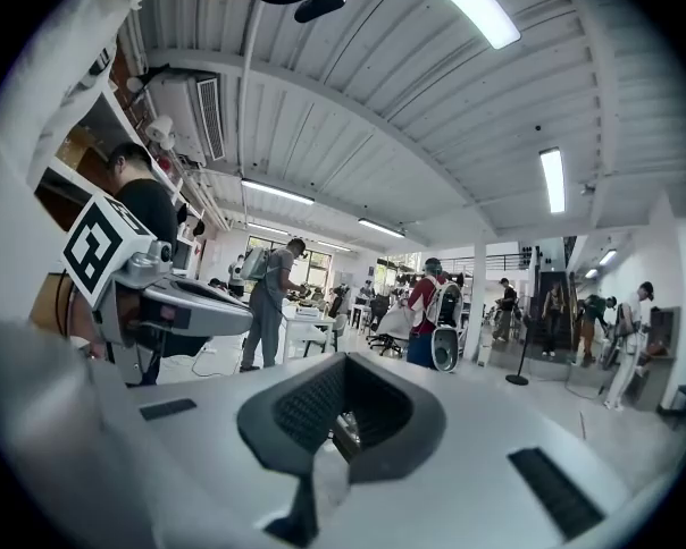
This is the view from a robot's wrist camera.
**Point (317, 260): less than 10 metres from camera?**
Yes

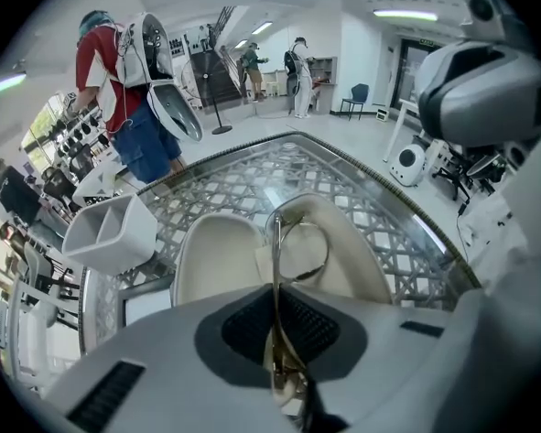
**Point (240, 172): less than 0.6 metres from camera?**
Yes

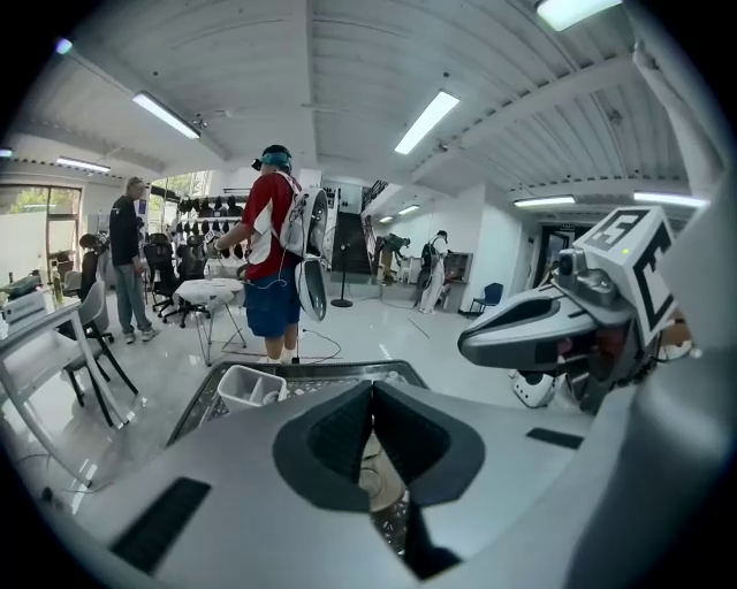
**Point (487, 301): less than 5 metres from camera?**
Yes

